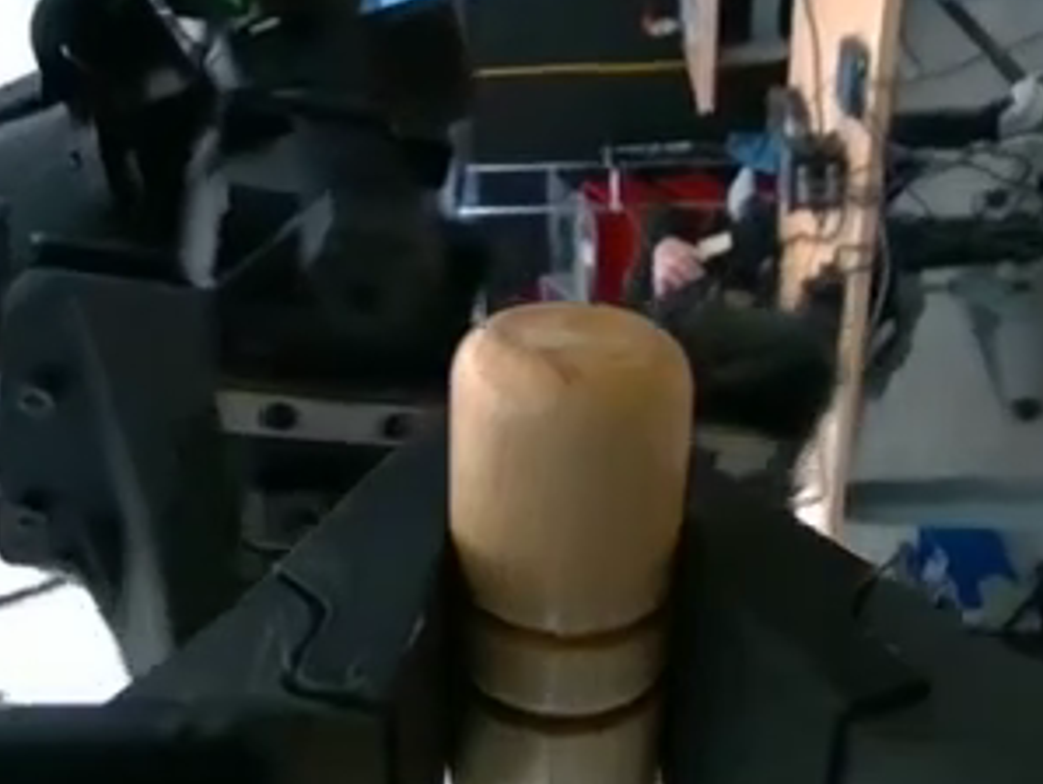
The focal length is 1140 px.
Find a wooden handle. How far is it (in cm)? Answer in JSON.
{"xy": [575, 390], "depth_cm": 7.4}
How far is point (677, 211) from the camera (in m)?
4.75
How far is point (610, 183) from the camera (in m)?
4.92
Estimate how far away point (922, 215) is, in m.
2.79
